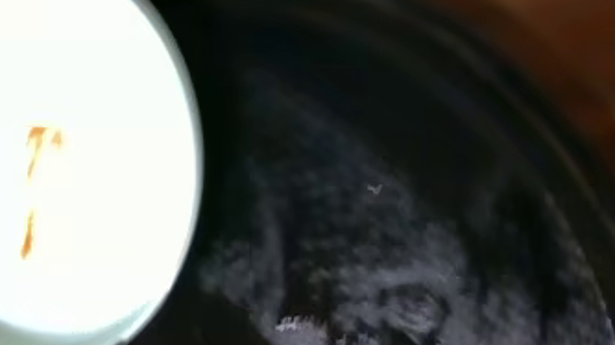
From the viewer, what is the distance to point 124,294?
250 mm

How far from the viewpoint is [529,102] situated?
21.1 cm

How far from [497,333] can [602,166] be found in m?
0.065

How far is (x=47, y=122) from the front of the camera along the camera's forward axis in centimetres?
26.1

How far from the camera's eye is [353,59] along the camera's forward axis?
228mm

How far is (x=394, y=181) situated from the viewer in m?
0.225

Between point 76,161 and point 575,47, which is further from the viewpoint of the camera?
point 76,161

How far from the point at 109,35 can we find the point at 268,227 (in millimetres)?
104

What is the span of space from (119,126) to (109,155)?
1.4 centimetres

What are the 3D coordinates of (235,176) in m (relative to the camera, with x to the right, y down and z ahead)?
(-0.030, 0.001, 0.247)

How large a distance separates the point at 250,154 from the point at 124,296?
81mm

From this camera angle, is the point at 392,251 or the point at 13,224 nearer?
the point at 392,251

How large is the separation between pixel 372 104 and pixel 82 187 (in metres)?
0.131

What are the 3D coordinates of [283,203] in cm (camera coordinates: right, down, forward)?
(-1.0, 1.2, 24.0)

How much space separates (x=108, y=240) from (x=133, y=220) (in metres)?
0.017

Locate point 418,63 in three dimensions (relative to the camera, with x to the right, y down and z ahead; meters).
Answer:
(0.039, -0.039, 0.220)

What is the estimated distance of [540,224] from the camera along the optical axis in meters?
0.207

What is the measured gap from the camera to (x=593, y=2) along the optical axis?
0.689 ft

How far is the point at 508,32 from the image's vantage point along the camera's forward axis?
0.218m

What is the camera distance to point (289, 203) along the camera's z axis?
0.239m
